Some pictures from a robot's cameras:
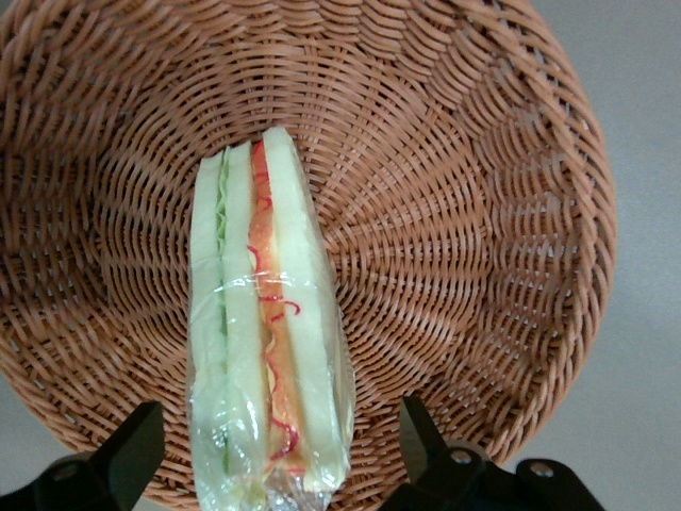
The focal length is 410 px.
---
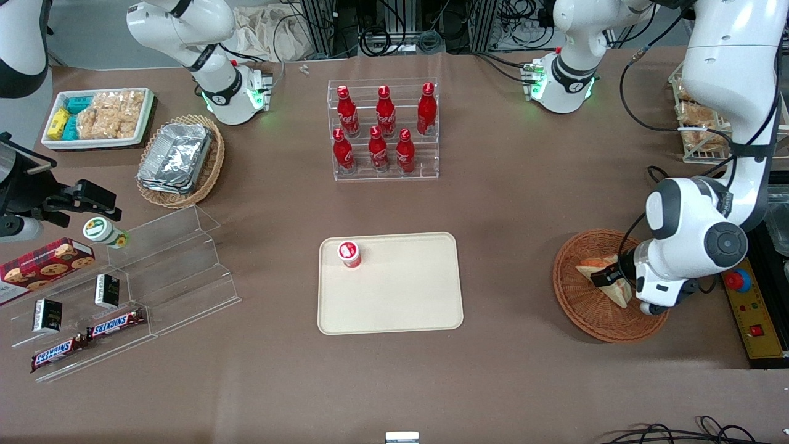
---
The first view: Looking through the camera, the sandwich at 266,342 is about 5.6 inches away.
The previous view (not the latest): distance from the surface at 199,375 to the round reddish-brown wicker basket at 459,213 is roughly 5.8 inches
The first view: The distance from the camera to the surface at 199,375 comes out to 5.6 inches.
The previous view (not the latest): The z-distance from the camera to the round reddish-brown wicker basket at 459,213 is 8.5 inches.
